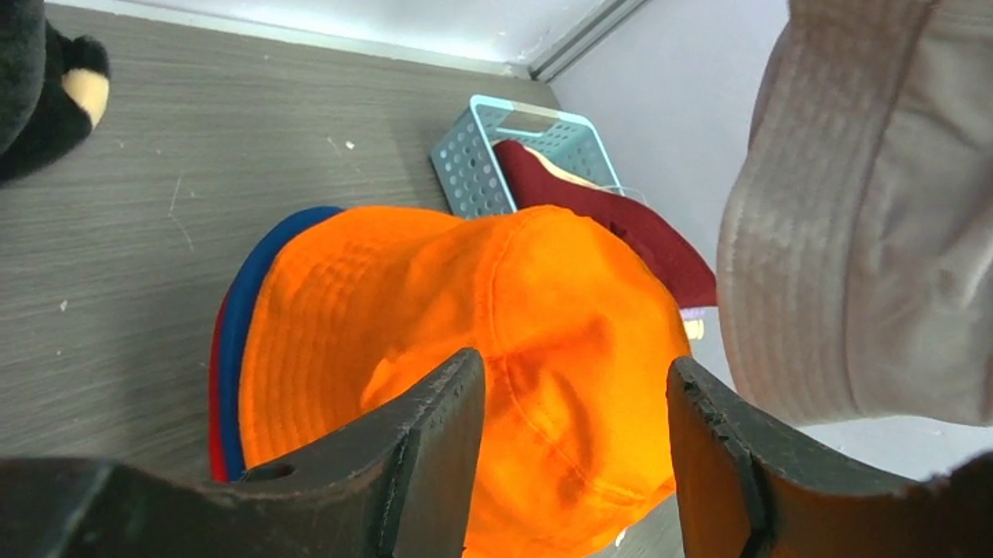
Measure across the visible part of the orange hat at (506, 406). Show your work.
Physical size ≈ 21.1 cm
Opposite edges: (283, 245), (649, 509)
Apparent size = √((649 - 283)² + (509 - 245)²) = 451 px
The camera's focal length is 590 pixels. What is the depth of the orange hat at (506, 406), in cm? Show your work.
Depth = focal length · physical size / apparent size = 590 · 21.1 / 451 = 27.6 cm
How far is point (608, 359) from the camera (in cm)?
22.5
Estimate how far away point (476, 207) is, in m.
0.574
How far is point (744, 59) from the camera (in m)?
0.733
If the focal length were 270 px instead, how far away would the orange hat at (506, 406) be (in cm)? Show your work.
Depth = focal length · physical size / apparent size = 270 · 21.1 / 451 = 12.6 cm
